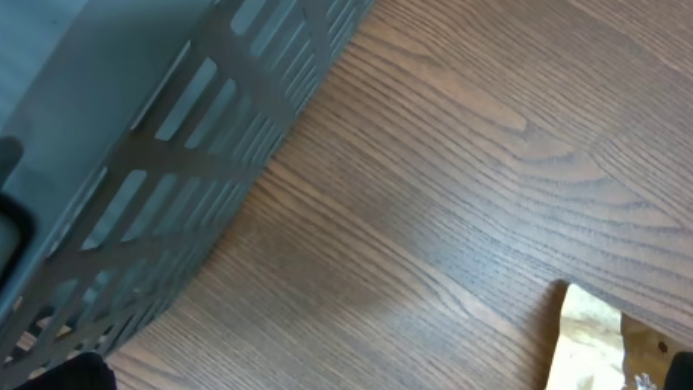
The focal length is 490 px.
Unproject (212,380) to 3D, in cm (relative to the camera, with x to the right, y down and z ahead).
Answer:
(-9.3, 12.9, 34.5)

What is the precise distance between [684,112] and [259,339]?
33.7 cm

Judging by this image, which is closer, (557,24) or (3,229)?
(3,229)

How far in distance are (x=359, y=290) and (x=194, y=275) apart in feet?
0.377

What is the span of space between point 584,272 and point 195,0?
31.0 cm

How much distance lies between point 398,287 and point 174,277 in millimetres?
145

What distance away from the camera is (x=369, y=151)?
344 millimetres

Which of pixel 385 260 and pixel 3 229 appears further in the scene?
pixel 385 260

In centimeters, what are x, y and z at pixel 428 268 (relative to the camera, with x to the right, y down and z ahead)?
(5.7, 5.1, 33.7)

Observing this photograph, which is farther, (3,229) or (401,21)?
(401,21)

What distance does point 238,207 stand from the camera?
34.6cm

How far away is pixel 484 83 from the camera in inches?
13.40

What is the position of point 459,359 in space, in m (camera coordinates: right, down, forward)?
(0.078, 0.114, 0.332)

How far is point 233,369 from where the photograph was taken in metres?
0.344

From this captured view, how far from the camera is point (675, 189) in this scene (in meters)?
0.326

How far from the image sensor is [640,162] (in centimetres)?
32.9

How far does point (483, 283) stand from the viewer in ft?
1.093

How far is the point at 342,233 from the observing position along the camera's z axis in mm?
343

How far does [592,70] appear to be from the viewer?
1.098 ft

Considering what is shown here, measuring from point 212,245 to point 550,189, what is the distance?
236mm

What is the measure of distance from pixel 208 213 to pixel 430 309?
16.6 centimetres
